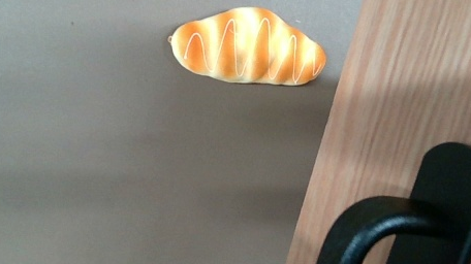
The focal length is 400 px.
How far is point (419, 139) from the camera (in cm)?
14.8
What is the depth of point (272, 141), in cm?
38.4
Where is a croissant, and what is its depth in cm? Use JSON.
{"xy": [250, 47], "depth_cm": 32.2}
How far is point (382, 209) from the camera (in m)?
0.123
